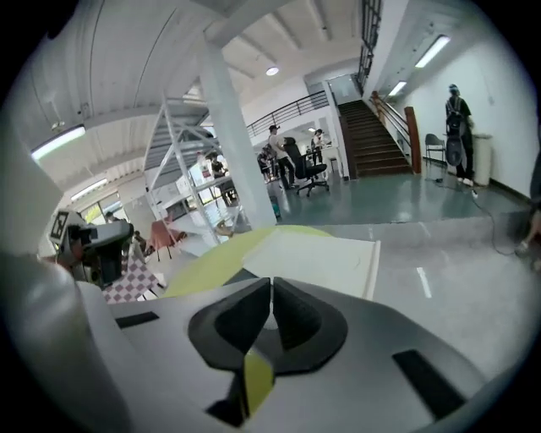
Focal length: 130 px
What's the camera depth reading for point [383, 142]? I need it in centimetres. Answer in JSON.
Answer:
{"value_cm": 215.6}
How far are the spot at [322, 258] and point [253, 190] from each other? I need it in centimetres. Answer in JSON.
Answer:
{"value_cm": 113.7}
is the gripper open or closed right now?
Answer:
the two dark fingers look closed or nearly closed, with their tips close together.
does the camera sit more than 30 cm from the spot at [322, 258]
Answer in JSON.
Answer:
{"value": false}
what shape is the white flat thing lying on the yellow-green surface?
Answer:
it's roughly rectangular, with straight edges.
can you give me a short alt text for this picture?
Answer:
a fisheye wrist-camera view of dark gripper fingers in a bright, high-ceilinged room with a staircase and a few people in the background.
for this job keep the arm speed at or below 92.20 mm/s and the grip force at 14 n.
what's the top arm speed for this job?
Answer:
the arm speed limit is 92.20 mm/s.
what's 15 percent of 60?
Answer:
it's 9
